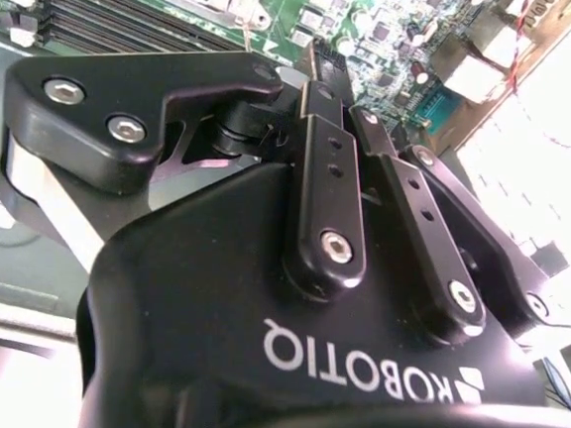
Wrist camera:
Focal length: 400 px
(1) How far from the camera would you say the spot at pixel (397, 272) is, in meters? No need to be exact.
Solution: About 0.08 meters from the camera.
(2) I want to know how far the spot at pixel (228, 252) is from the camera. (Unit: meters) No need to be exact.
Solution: It's 0.06 meters away.
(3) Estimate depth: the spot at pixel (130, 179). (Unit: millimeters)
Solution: The depth is 71 millimeters.
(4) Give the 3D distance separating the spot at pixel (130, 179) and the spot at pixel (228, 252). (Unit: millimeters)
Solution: It's about 24 millimeters.
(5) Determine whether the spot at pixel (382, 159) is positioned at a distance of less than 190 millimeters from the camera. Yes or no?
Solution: yes
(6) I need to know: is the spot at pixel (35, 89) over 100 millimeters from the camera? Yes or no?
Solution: no
